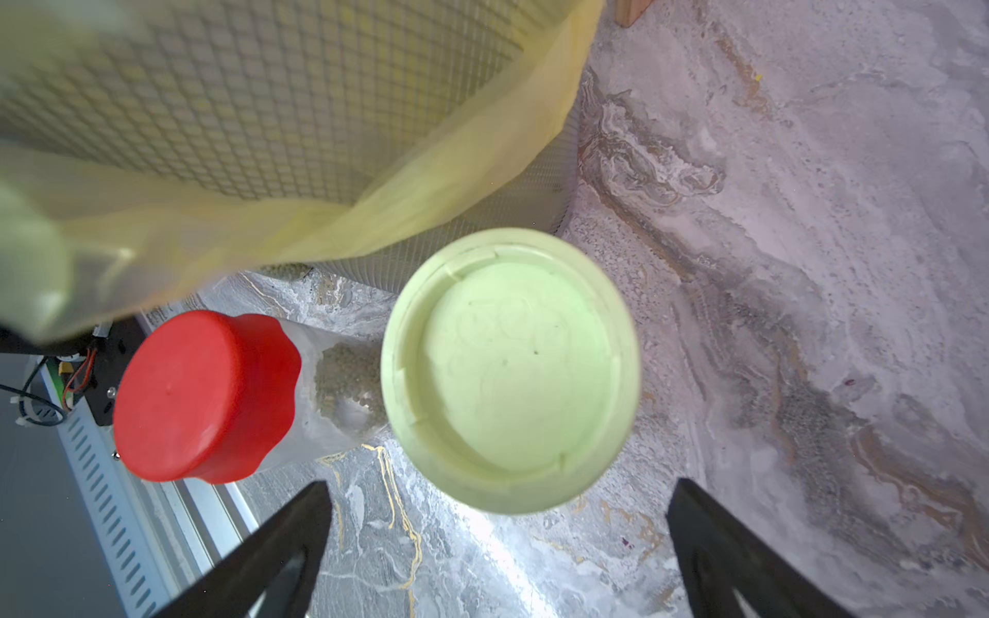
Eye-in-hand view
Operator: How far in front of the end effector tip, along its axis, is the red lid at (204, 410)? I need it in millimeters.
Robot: Looks like 40 millimeters.
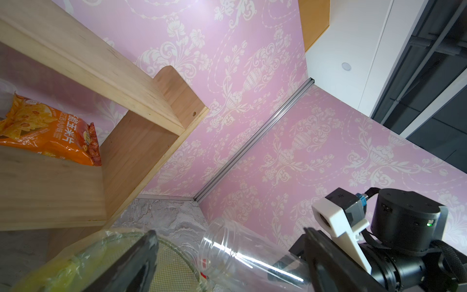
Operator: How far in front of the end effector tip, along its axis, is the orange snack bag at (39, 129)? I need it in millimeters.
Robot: Looks like 195 millimeters.
